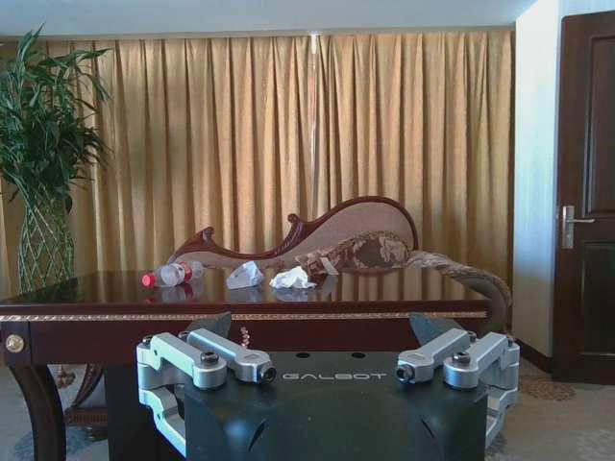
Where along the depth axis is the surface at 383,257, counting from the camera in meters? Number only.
2.19
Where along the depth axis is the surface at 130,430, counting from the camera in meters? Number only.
1.34
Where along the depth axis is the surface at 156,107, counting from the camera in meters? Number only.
2.98
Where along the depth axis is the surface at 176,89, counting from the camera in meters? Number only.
2.98
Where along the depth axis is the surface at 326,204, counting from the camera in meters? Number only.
3.01
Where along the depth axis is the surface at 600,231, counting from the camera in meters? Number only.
2.04
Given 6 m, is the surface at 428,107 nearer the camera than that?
yes
